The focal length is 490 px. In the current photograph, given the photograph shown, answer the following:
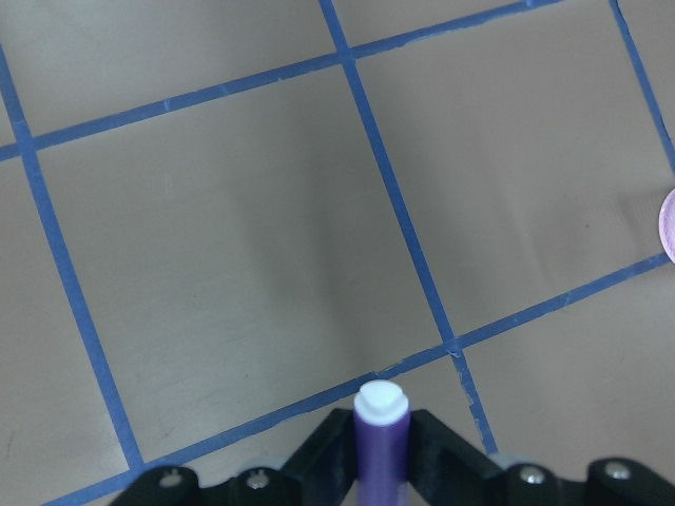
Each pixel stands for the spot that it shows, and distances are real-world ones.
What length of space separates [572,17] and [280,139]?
0.273 meters

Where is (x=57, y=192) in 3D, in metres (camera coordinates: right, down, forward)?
(-0.196, -0.044, 0.339)

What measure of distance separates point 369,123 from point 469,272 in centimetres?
13.9

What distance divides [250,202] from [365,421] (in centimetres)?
25.0

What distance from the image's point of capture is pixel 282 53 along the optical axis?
0.372 meters

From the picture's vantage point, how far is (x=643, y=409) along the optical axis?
394 millimetres

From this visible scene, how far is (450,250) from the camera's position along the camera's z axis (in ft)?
1.246

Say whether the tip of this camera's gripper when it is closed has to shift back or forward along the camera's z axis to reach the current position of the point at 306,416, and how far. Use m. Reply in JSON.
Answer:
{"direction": "forward", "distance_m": 0.192}

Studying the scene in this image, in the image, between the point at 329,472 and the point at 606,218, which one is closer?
the point at 329,472

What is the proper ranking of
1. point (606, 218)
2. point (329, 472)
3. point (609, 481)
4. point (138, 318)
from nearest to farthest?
point (609, 481) → point (329, 472) → point (138, 318) → point (606, 218)

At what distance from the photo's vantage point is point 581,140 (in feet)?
1.331

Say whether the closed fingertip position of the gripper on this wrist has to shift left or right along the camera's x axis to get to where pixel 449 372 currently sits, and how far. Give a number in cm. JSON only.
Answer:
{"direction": "right", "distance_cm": 7.1}

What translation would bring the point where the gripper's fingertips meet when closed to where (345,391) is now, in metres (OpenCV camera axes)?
(-0.009, 0.043, 0.198)

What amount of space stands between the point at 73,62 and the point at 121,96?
0.041 meters

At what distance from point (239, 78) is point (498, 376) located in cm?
30.0

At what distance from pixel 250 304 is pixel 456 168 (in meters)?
0.191

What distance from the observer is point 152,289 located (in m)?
0.344

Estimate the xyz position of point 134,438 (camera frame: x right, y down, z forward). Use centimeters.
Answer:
(-14.1, 12.5, 33.4)

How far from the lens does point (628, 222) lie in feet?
1.331

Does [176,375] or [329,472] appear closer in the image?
[329,472]

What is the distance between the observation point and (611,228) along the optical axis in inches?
15.86

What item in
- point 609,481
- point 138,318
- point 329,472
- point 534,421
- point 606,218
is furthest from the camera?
point 606,218

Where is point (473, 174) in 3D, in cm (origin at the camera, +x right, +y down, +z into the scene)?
(10.5, -6.4, 38.8)

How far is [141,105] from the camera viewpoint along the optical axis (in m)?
0.353

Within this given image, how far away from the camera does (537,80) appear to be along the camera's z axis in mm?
404

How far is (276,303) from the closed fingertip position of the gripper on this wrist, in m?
0.206

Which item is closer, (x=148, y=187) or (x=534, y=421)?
(x=148, y=187)
